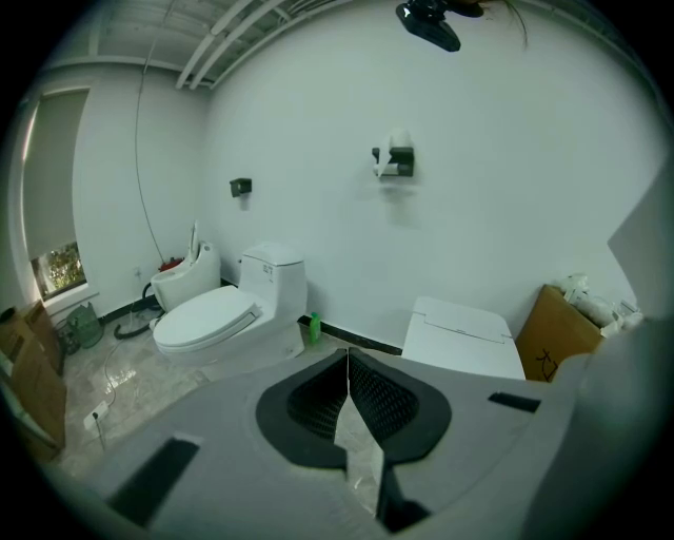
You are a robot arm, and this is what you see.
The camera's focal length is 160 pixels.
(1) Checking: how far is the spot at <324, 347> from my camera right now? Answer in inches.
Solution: 39.1 inches
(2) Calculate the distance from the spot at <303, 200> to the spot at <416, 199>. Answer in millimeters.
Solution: 609 millimeters
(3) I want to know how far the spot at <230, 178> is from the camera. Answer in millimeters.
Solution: 1127 millimeters
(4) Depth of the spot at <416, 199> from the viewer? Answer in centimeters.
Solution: 63.0 centimeters
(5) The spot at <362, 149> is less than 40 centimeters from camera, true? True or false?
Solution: false
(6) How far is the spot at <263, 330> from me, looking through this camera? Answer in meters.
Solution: 0.635 meters
